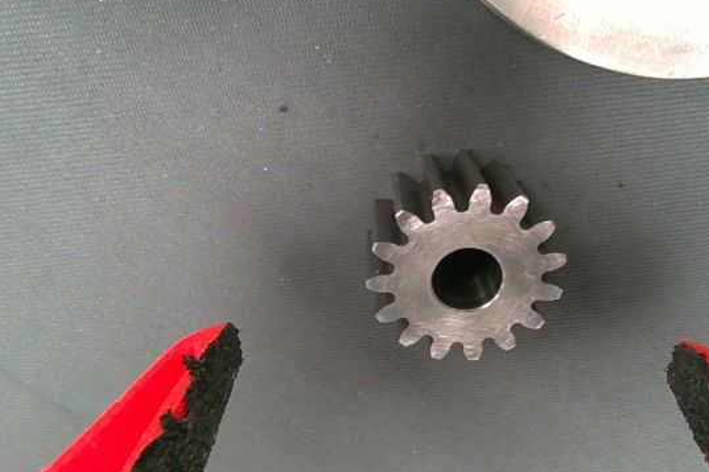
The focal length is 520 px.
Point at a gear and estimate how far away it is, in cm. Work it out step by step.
Pixel: (442, 292)
Edges: (386, 322), (528, 199)
Size in pixels = √((528 - 386)² + (322 - 199)²) = 188 px
Real size ≈ 3.9 cm
Depth = focal length · real size / size in pixels = 520 · 3.9 / 188 = 10.8 cm
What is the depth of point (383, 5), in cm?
10.6
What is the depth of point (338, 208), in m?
0.12
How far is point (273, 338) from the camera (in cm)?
13.7
